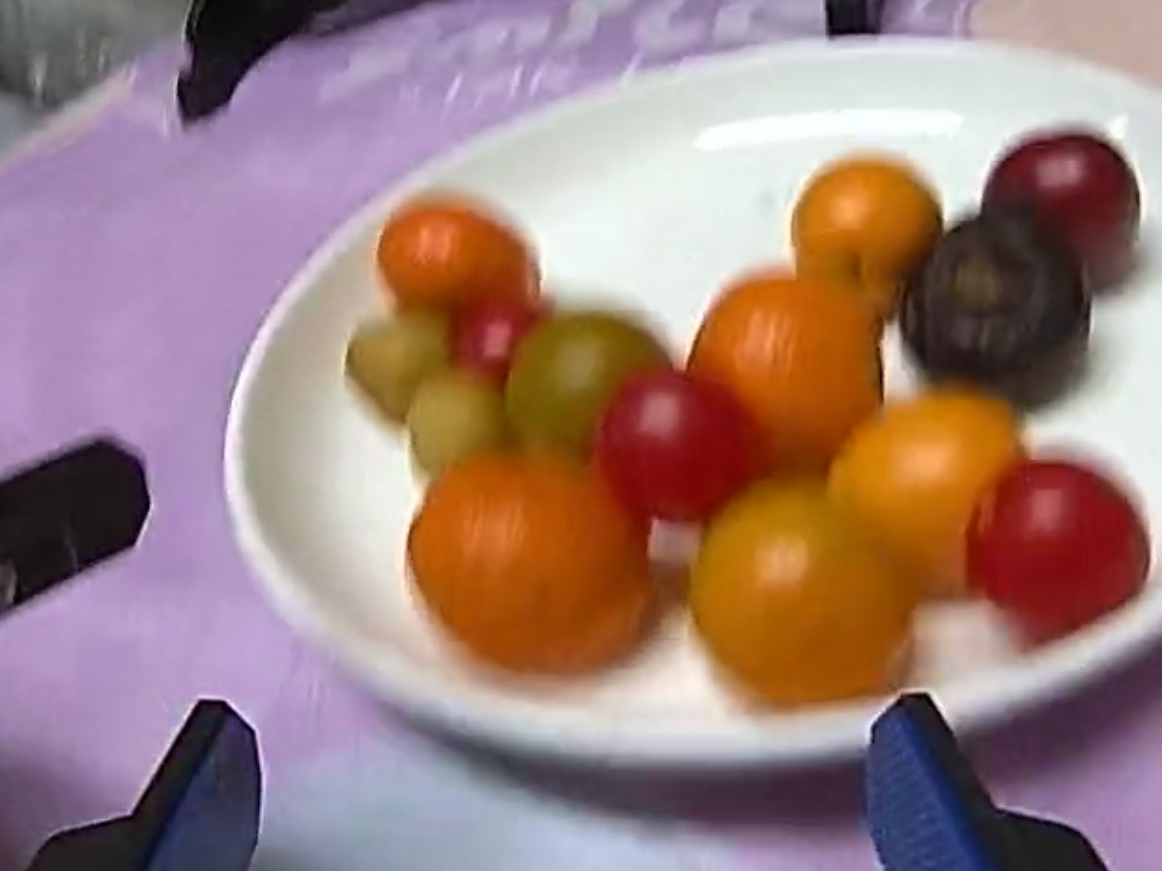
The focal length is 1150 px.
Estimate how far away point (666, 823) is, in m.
0.192
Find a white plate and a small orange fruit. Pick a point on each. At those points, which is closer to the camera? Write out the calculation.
White plate: pixel (643, 195), depth: about 34.5 cm
Small orange fruit: pixel (529, 557), depth: about 19.5 cm
Depths: 19.5 < 34.5
Closer to the camera: small orange fruit
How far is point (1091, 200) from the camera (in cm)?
23.8
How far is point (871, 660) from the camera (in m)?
0.171
